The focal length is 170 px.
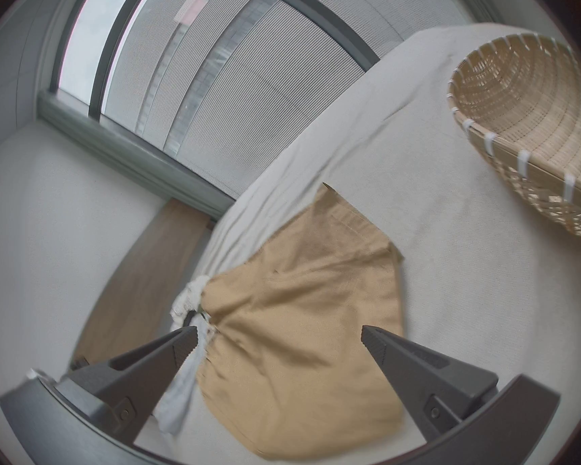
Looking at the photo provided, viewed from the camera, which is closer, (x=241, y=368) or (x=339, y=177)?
(x=241, y=368)

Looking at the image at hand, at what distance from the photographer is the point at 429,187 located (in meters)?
0.18

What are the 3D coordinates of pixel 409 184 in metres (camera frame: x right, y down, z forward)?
(0.159, -0.065, 0.206)

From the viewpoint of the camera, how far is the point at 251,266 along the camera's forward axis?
1.447 ft

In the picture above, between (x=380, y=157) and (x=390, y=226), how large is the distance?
152 millimetres

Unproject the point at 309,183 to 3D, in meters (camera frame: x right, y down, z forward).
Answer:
(0.049, -0.124, 0.439)

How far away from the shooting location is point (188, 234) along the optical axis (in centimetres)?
120.8

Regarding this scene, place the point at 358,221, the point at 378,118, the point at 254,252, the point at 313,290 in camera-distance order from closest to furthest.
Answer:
the point at 313,290 → the point at 358,221 → the point at 378,118 → the point at 254,252

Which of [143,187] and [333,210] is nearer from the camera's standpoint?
[333,210]

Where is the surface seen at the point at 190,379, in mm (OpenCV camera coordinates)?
(-271, 403, 338)

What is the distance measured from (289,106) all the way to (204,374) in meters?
1.36

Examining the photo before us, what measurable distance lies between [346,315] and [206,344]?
14.98 inches

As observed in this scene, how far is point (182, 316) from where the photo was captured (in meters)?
0.60

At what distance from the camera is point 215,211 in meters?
1.38

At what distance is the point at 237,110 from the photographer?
40.26 inches

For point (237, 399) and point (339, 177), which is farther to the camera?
point (339, 177)

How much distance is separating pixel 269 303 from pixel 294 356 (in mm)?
80

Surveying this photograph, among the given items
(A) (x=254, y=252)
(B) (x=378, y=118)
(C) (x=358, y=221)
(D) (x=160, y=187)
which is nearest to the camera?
(C) (x=358, y=221)

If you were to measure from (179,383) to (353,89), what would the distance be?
1281mm

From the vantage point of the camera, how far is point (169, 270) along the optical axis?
0.98 m

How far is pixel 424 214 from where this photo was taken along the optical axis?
0.17 meters

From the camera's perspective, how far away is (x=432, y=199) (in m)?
0.17

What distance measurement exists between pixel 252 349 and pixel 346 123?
24.23 inches
